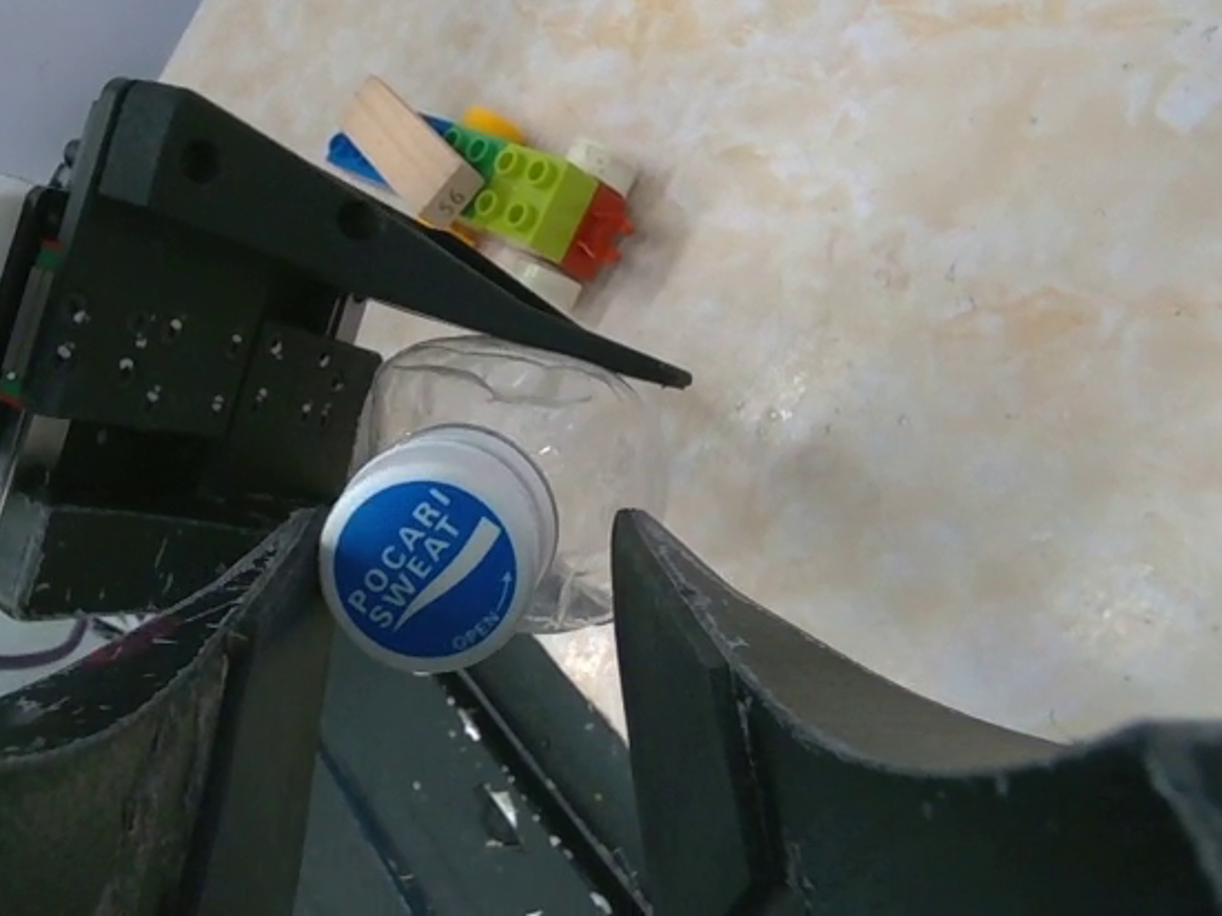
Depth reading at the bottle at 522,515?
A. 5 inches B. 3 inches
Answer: A
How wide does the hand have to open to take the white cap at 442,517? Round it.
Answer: 1 inch.
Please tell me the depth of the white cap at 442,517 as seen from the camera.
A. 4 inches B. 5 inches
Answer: B
